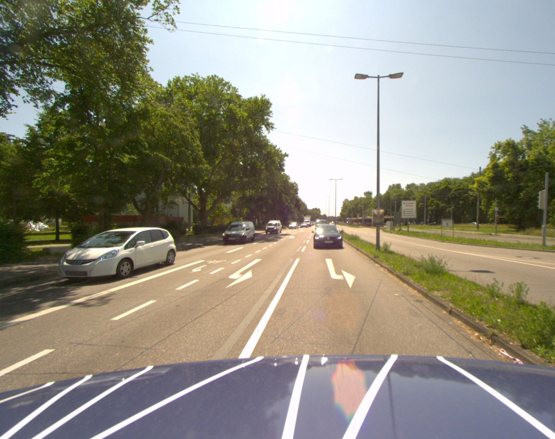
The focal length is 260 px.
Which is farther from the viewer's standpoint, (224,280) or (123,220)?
(123,220)

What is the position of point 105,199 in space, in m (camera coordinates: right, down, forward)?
(-9.92, -1.13, 16.58)

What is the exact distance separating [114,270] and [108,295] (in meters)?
1.22

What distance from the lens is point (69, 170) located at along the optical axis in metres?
15.9

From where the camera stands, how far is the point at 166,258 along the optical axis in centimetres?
1049

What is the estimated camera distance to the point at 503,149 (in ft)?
104

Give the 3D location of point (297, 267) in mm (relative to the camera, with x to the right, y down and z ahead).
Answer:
(798, 1819, 9707)

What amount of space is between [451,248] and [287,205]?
55371 millimetres

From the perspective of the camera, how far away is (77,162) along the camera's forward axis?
16.1m

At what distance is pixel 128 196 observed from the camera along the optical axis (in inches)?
702

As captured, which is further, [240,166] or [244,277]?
[240,166]

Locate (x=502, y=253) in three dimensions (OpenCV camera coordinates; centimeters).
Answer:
(1288, 191, 1347)

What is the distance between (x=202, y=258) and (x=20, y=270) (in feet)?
20.6

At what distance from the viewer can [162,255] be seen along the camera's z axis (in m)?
10.2

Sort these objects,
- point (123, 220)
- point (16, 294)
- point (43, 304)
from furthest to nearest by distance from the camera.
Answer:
point (123, 220) > point (16, 294) > point (43, 304)

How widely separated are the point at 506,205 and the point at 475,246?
32.1 m

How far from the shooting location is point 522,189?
33.8 metres

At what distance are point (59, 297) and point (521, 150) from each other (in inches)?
1841

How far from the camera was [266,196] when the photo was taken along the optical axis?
53523 mm

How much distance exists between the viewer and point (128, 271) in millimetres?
8487

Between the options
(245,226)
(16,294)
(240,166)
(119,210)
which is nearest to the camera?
(16,294)

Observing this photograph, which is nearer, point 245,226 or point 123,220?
point 245,226

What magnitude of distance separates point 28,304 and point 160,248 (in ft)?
12.8
